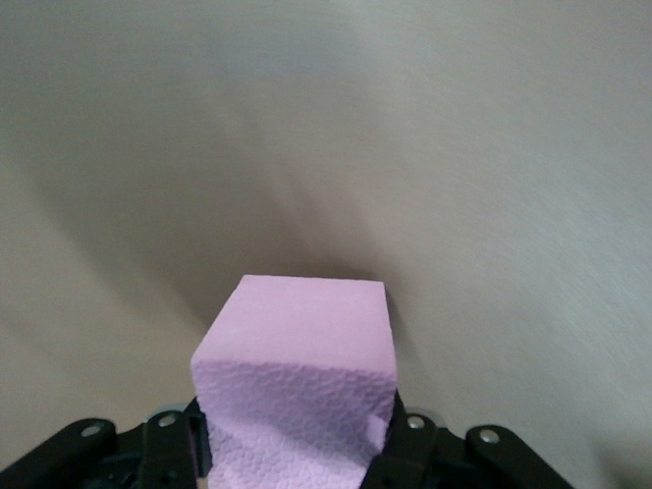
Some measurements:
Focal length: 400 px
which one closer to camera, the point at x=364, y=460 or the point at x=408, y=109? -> The point at x=364, y=460
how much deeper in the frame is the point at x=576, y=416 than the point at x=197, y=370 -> Approx. 60 millimetres
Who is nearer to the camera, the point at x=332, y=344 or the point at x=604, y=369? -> The point at x=332, y=344
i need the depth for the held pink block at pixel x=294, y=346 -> Approx. 116 millimetres
